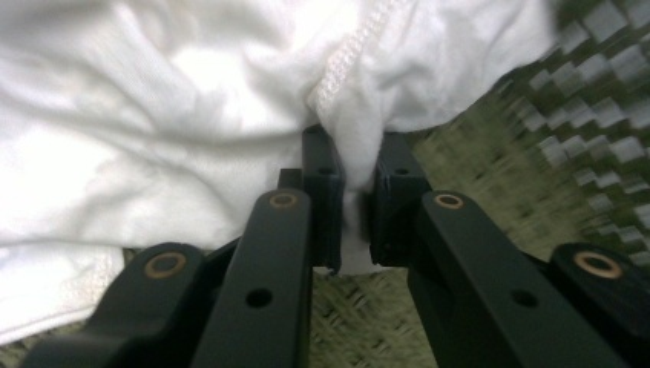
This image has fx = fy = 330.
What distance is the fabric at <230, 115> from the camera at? 3.5 in
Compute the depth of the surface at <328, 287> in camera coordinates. 4.9 in
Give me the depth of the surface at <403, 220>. 3.4 in
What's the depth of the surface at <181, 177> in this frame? 3.8 in
